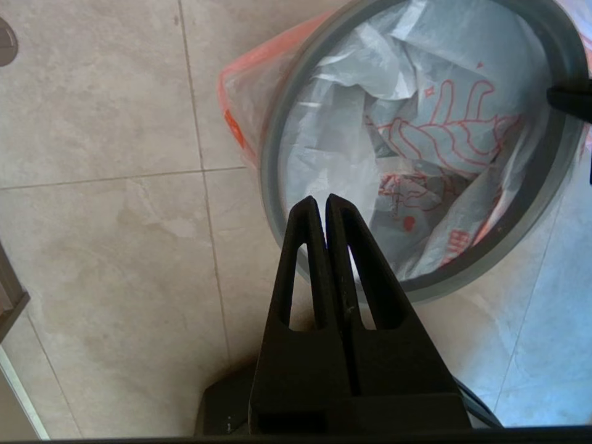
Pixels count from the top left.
Operator: I'm trying to figure out if the spot at pixel (145, 220) or the spot at pixel (496, 82) is closer to the camera. Which?
1: the spot at pixel (496, 82)
2: the spot at pixel (145, 220)
Robot: 1: the spot at pixel (496, 82)
Operator: Give me the direct distance from the spot at pixel (177, 25) to the spot at pixel (554, 111).
1: 19.7 cm
2: 42.5 cm
Robot: 2: 42.5 cm
Operator: Next: depth of the spot at pixel (231, 359) minus depth of the spot at pixel (100, 291).
1: 10.3 cm
2: 5.1 cm
3: 41.6 cm
4: 20.7 cm
Robot: 1: 10.3 cm
Operator: Say how far the spot at pixel (231, 359) is from the spot at pixel (496, 82).
1: 31.1 cm
2: 63.9 cm
Robot: 2: 63.9 cm
Operator: Looking at this photo, what's the depth of the spot at pixel (554, 111)?
1: 30.0 cm
2: 17.2 cm
3: 52.5 cm
4: 91.9 cm
Robot: 1: 30.0 cm
Operator: What is the depth value of the spot at pixel (488, 250)?
1: 21.8 cm
2: 33.9 cm
Robot: 2: 33.9 cm
Operator: Depth of the spot at pixel (177, 25) from the viewer?
1: 25.7 cm
2: 49.8 cm
Robot: 2: 49.8 cm
